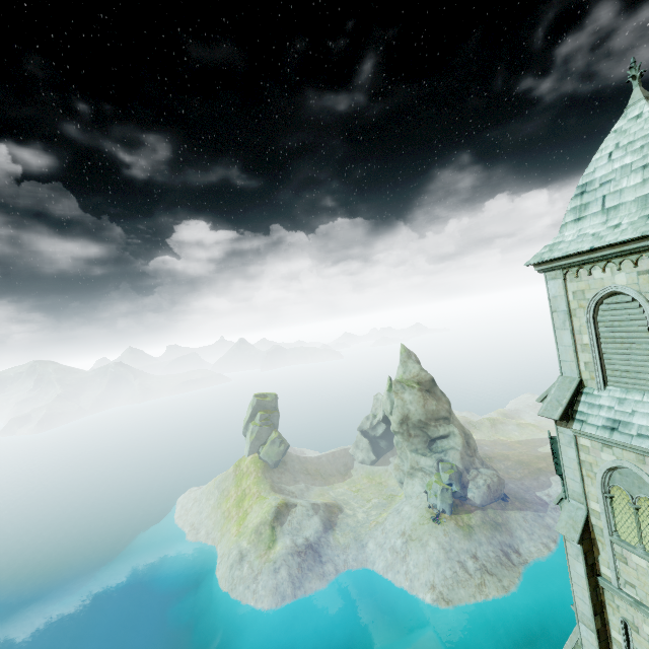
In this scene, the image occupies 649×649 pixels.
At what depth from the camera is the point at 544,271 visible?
531 inches

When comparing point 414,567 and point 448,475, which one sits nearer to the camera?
point 414,567

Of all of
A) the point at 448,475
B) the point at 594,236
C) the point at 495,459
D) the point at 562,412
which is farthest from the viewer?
the point at 495,459

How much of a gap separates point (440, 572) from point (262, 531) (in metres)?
31.1

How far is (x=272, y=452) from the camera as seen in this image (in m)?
78.9

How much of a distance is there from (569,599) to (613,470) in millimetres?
51550

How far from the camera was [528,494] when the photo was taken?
62094 mm

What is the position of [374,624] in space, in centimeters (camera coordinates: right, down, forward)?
(722, 4308, 4666)

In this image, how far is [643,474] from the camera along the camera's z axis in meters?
10.6

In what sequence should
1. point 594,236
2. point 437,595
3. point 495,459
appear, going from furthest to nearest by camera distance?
point 495,459 → point 437,595 → point 594,236

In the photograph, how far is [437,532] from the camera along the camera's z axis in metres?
52.2

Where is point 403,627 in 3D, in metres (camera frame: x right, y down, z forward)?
(10.99, 42.33, 45.38)

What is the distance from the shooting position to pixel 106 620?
61125 mm

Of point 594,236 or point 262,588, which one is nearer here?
point 594,236

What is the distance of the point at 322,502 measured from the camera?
6656 cm

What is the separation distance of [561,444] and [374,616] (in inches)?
2033

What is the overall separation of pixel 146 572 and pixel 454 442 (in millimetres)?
69296

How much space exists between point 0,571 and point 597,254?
12702 cm

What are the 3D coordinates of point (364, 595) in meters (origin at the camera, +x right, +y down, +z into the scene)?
(6.30, 42.63, 51.00)

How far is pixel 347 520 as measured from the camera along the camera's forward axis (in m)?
63.6

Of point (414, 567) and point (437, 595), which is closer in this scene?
point (437, 595)

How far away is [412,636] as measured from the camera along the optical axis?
43.9m

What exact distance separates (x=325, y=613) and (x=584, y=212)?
197 feet
